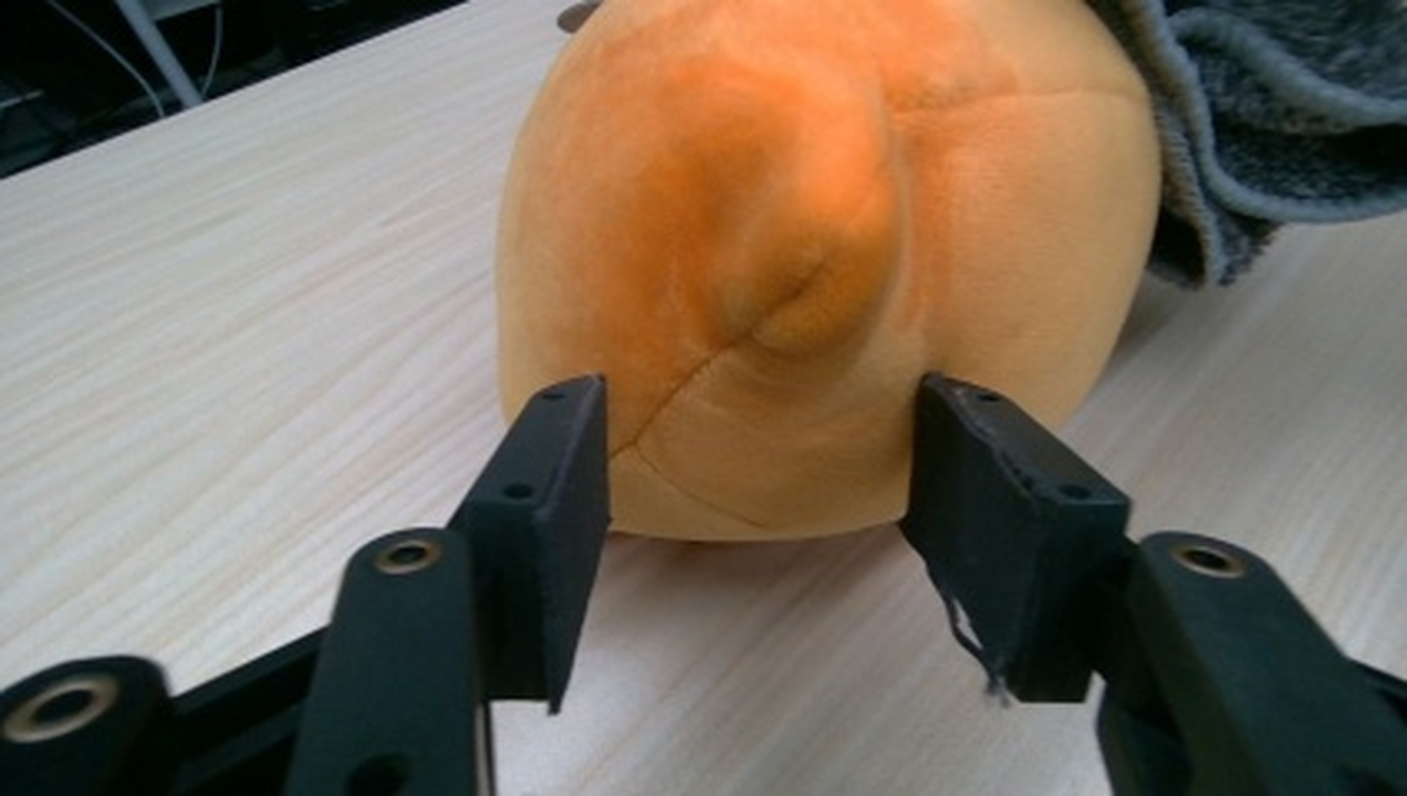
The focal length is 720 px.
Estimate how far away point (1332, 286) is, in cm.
20.9
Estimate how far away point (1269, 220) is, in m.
0.15
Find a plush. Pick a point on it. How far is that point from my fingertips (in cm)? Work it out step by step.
Where the fingertips would meet: at (765, 446), depth ≈ 11.4 cm
Plush: at (831, 250), depth ≈ 10.4 cm
Ahead = object depth - fingertip depth = 10.4 - 11.4 = -1.0 cm
Right of the fingertips ≈ 0.9 cm
Down from the fingertips ≈ -2.9 cm
Distance = √(ahead² + right² + down²) = √((-1.0)² + 0.9² + (-2.9)²) = 3.2 cm
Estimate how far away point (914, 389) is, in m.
0.10
